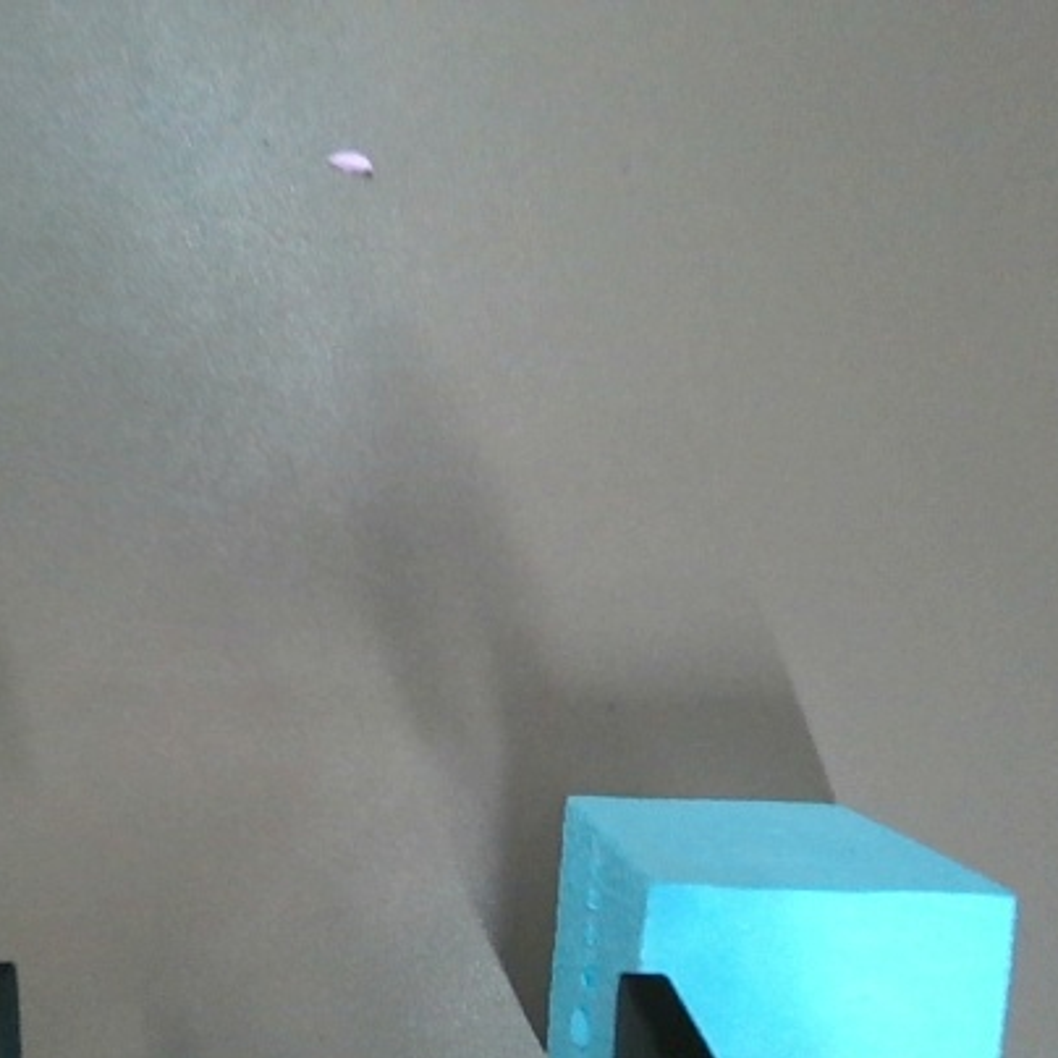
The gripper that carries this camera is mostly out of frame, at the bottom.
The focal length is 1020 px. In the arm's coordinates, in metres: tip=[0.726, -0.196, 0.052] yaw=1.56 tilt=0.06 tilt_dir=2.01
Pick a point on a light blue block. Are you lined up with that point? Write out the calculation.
Light blue block: pixel (836, 954)
Going straight down, the gripper lands at: (321, 911)
Gap right in the image ~ 0.082 m
Gap up in the image ~ 0.012 m (as if seen from straight overhead; perspective puts the point's pixel below the landing spot)
Image right, in the arm's axes = (cos(yaw), sin(yaw)) = (cos(1.56), sin(1.56)) = (0.011, 1.000)
Image up, in the arm's axes = (-sin(yaw), cos(yaw)) = (-1.000, 0.011)
Move = gap right * image right + gap up * image up = 0.082 * (0.011, 1.000) + 0.012 * (-1.000, 0.011) = (-0.011, 0.082) m
New position = tip + move = (0.726, -0.196) + (-0.011, 0.082) = (0.715, -0.114) m
Length of the move = sqrt((-0.011)**2 + 0.082**2) = 0.083 m
Lined up (within 0.02 m)? 0.083 >= 0.02, so no
